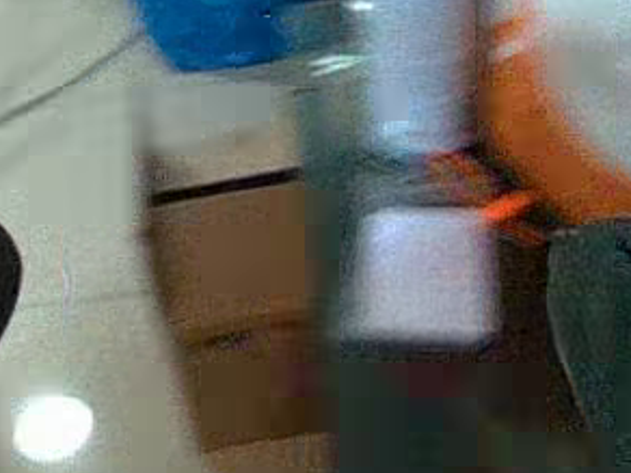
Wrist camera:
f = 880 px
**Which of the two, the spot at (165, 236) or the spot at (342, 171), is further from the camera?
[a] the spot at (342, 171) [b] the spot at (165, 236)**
b

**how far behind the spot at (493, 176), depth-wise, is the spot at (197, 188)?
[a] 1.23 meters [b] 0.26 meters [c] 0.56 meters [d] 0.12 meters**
c

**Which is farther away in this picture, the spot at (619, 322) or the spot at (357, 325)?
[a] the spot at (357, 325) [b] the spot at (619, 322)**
a

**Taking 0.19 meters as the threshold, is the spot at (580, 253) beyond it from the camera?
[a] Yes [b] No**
b

